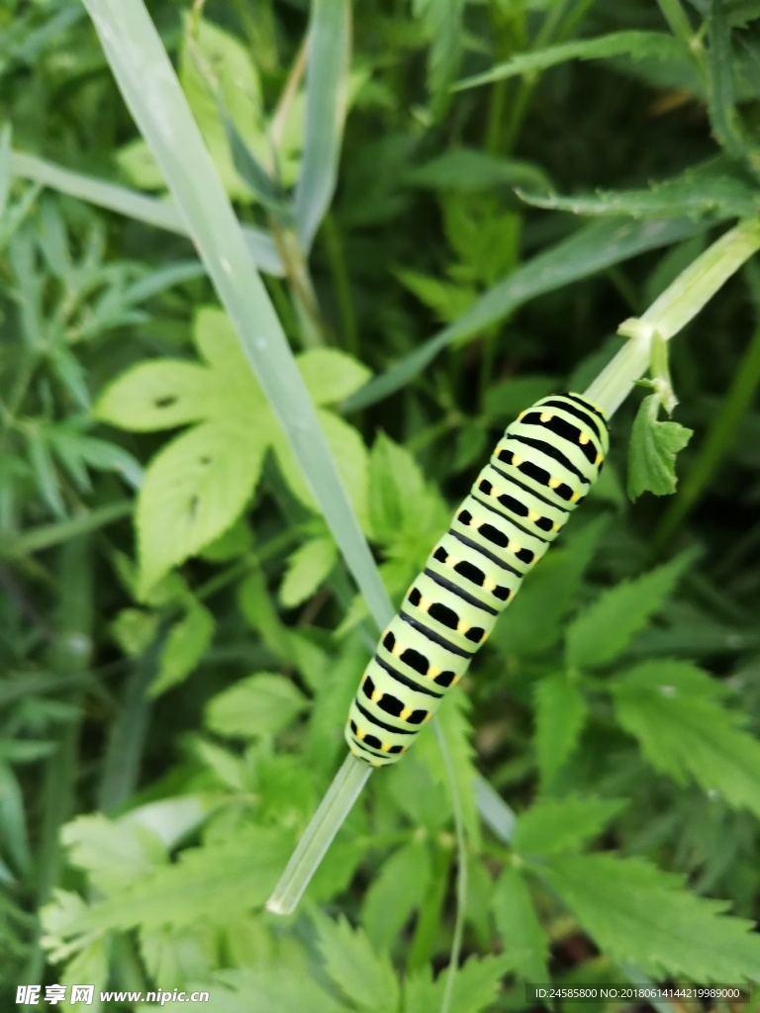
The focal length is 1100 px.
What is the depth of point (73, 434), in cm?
15.2
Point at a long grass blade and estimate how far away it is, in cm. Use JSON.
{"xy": [534, 283], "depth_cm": 14.8}
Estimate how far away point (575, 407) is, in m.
0.116
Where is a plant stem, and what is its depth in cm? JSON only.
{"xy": [320, 834], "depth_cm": 12.2}
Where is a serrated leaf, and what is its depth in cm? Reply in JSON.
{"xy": [182, 887], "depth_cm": 13.1}
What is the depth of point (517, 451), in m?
0.114
